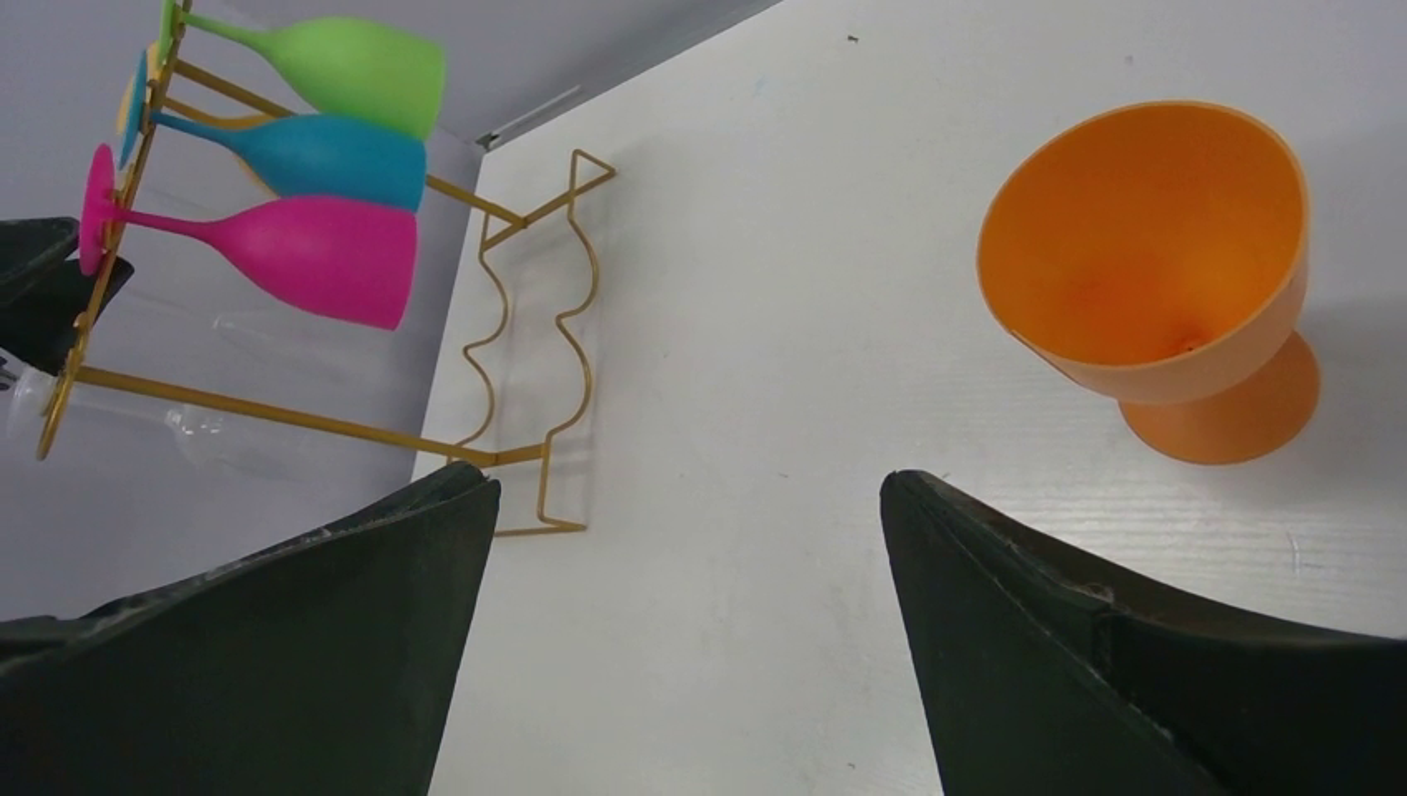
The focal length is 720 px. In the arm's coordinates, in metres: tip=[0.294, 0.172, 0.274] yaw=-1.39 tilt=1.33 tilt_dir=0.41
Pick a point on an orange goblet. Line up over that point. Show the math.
Orange goblet: pixel (1145, 228)
Spot straight below the gripper: (1073, 588)
Gap right in the image ≈ 0.075 m
Gap up in the image ≈ 0.110 m
Image right, in the arm's axes = (cos(yaw), sin(yaw)) = (cos(-1.39), sin(-1.39)) = (0.180, -0.984)
Image up, in the arm's axes = (-sin(yaw), cos(yaw)) = (0.984, 0.180)
Move = gap right × image right + gap up × image up = 0.075 × (0.180, -0.984) + 0.110 × (0.984, 0.180) = (0.122, -0.054) m
New position = tip + move = (0.294, 0.172) + (0.122, -0.054) = (0.416, 0.118) m
Distance to move = √(0.122² + (-0.054)²) = 0.133 m
Lined up already (within 0.02 m)? 0.133 ≥ 0.02, so no
